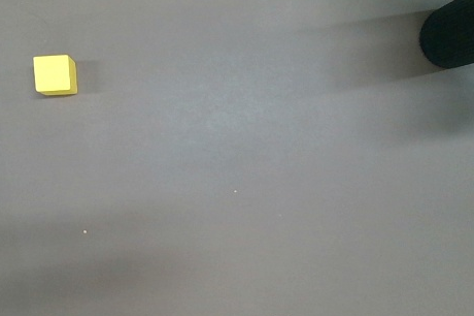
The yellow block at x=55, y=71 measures 55 mm across.
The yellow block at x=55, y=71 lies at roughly 559 mm from the camera.
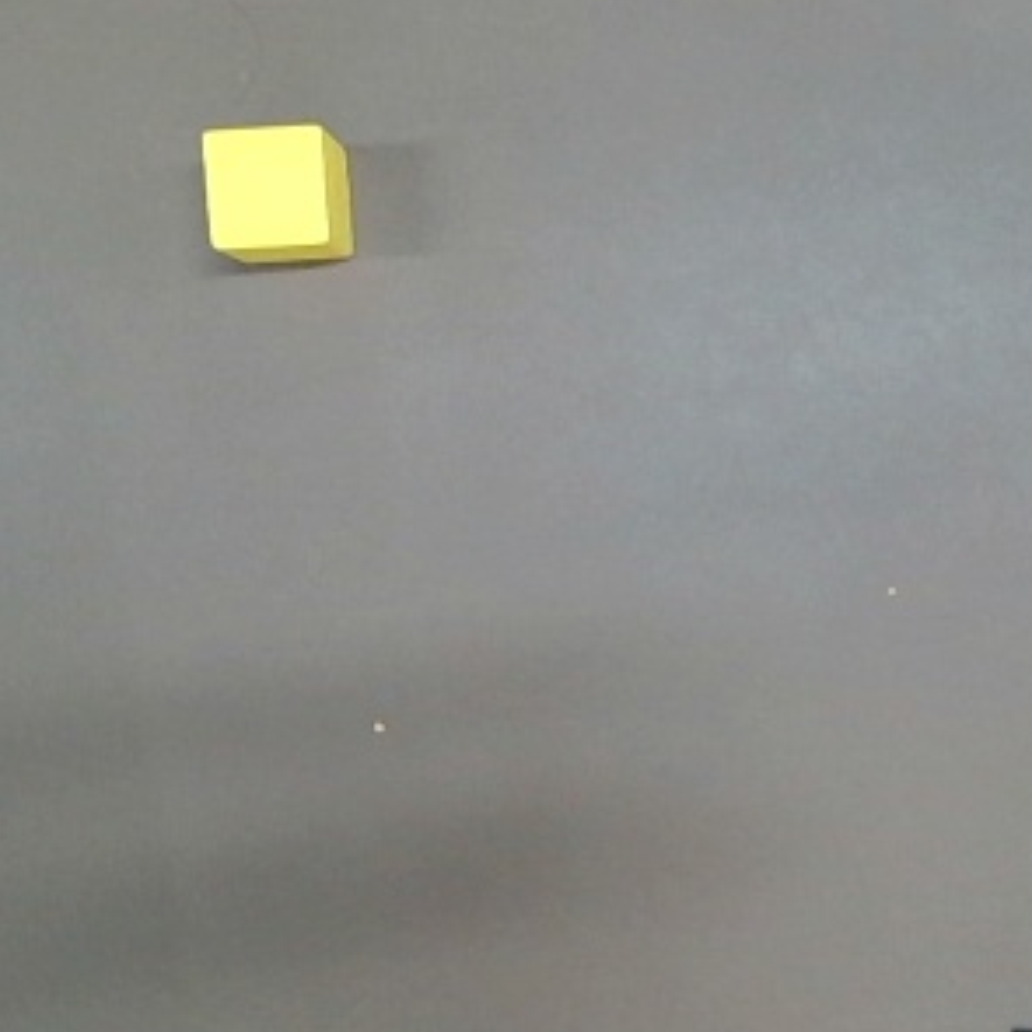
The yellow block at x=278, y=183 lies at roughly 554 mm from the camera.
